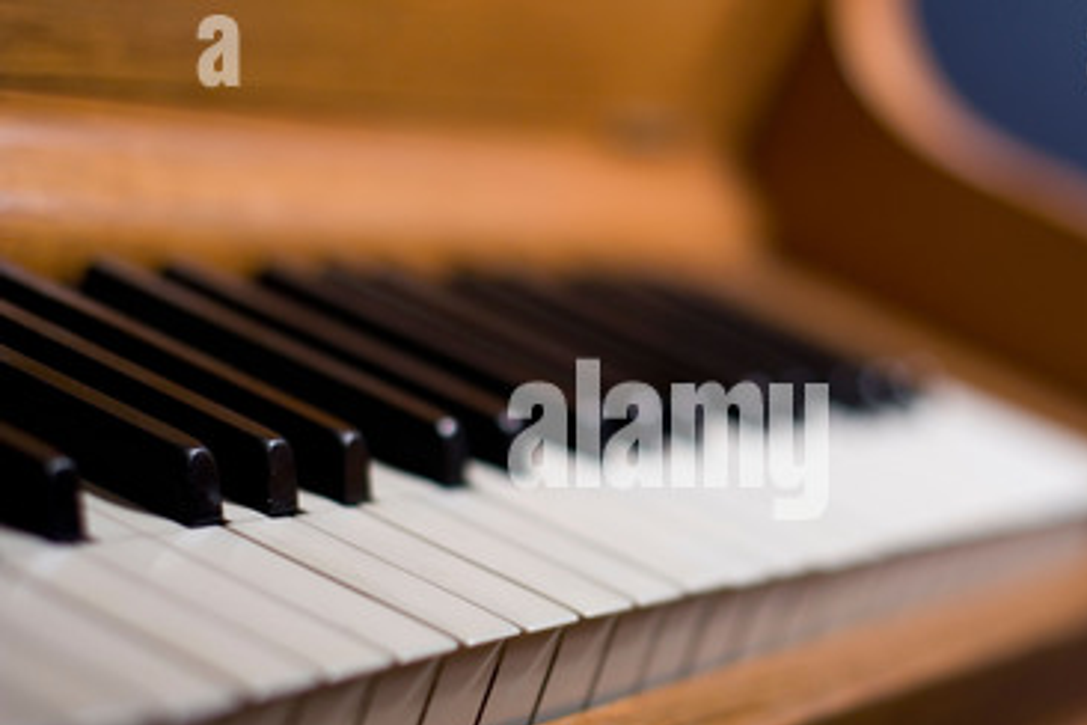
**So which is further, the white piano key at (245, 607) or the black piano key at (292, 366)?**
I'd go with the black piano key.

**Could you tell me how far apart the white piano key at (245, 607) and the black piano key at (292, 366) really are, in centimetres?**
My estimate is 8.5 cm.

